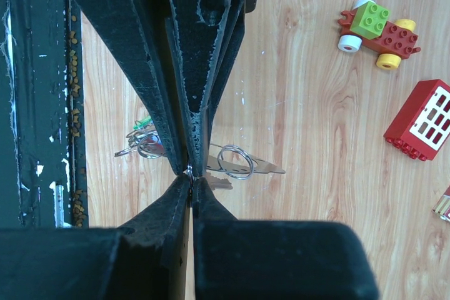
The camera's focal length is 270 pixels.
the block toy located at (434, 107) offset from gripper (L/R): Right 12.8 inches.
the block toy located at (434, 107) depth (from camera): 14.5 inches.
